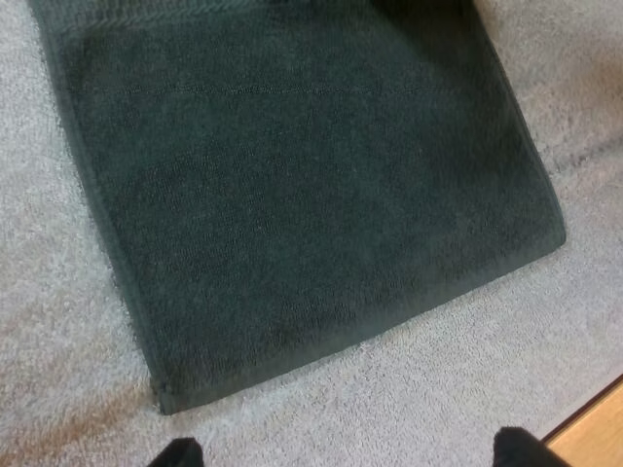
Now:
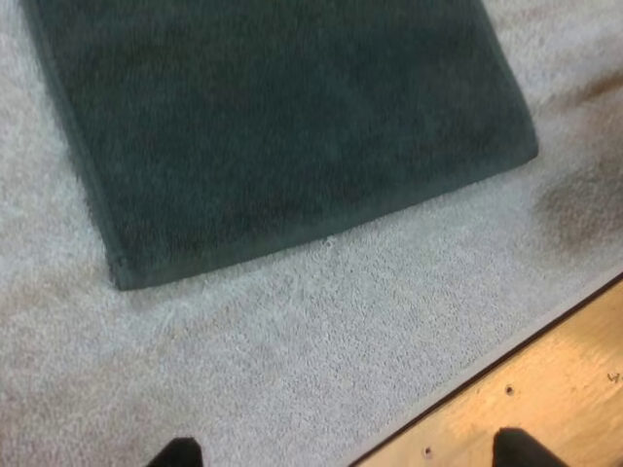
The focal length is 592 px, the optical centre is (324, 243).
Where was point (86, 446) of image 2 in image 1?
out of view
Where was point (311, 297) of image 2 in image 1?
[345, 404]
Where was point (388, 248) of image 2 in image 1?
[419, 348]
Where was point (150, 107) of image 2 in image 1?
[190, 226]
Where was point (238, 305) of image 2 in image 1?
[275, 419]
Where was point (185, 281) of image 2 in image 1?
[225, 399]
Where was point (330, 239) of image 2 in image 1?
[363, 345]
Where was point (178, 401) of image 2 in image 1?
out of view
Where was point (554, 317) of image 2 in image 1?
[579, 407]
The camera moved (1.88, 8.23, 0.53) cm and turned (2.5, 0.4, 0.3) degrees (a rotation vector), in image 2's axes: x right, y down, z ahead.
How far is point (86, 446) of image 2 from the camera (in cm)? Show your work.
Same point in image 1: out of view, so can't triangulate
Depth by eye ≈ 29.2 cm
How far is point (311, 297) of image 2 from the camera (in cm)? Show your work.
Same point in image 1: (345, 404)
Lens distortion: small
Without the rotation = (345, 404) rotated by (-2.5, -0.4, -0.3) degrees = (342, 432)
Shift in y = 432 − 297 = 135 px
Pixels from centre = 432 − 243 = 189 px
Depth = (focal length × move down − pixels from centre × move ahead) ÷ shift = (592 × 8.23 − 189 × 0.53) ÷ 135 = (4872.16 − 100.17) ÷ 135 = 4771.99 ÷ 135 = 35.3 cm
